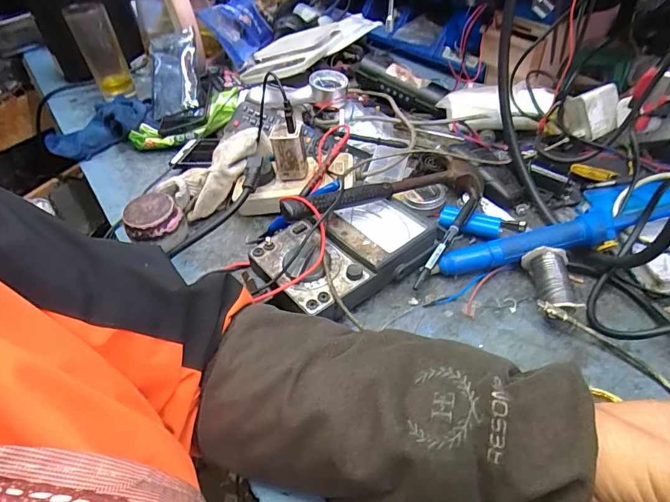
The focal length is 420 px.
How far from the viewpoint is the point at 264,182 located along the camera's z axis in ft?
1.708

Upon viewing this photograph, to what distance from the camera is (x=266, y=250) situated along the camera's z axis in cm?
42.6

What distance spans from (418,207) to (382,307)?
0.148m

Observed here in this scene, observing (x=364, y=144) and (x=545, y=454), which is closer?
(x=545, y=454)

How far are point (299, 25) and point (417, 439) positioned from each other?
2.785 ft

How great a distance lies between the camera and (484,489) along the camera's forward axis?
8.81 inches

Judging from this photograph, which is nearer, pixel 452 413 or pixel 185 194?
pixel 452 413

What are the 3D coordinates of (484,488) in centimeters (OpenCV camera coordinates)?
(8.1, 13.0, 22.4)

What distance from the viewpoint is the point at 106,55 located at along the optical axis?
761mm

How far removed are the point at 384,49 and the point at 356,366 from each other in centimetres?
76.7

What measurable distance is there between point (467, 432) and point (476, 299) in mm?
209

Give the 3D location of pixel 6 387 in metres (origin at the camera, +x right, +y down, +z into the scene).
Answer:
(-0.116, 0.049, 0.150)

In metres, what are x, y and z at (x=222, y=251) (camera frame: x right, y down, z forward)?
(-0.130, 0.001, 0.488)

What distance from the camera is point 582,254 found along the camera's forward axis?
429mm

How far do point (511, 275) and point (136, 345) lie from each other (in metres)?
0.359

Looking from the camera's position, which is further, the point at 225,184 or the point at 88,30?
the point at 88,30

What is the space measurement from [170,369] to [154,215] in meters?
0.245

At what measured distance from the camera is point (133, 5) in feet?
2.805

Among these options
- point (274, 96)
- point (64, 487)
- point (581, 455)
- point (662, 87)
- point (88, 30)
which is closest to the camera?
point (64, 487)

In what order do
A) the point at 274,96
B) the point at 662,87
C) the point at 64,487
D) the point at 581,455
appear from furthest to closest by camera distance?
the point at 274,96 > the point at 662,87 > the point at 581,455 > the point at 64,487

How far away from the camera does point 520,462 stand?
216 millimetres

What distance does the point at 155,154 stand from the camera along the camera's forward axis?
0.649 m

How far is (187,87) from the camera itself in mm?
695
